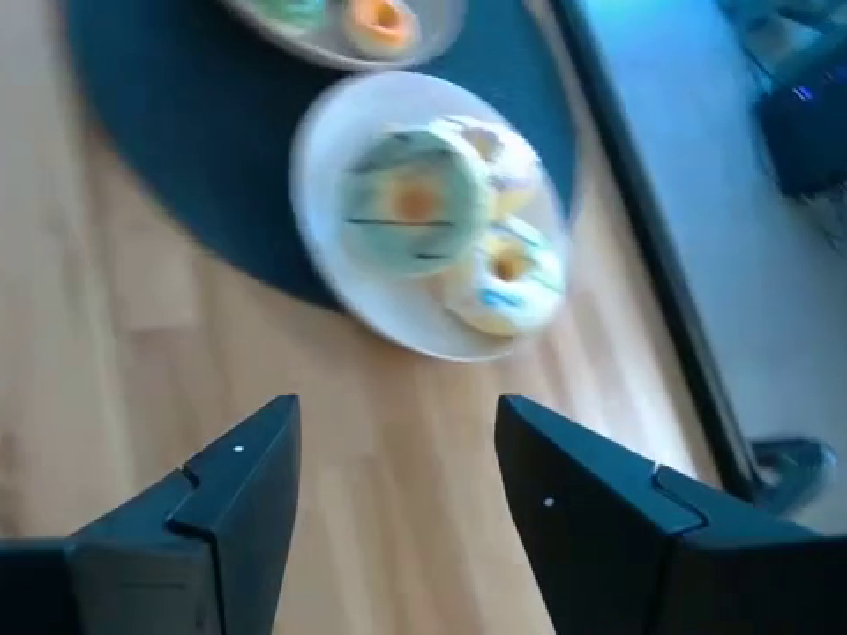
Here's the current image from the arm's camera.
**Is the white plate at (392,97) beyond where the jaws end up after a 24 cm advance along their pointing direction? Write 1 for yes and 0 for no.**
1

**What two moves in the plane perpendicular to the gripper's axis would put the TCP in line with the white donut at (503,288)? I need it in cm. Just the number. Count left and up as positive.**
[-7.7, -4.6]

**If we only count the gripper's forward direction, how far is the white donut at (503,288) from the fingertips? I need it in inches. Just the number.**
8.9

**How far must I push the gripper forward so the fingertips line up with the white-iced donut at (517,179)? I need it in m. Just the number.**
0.256

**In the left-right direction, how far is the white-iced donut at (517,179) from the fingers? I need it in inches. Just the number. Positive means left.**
-3.4

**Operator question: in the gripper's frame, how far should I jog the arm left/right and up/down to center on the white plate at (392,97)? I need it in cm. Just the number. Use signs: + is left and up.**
[-1.3, 6.0]

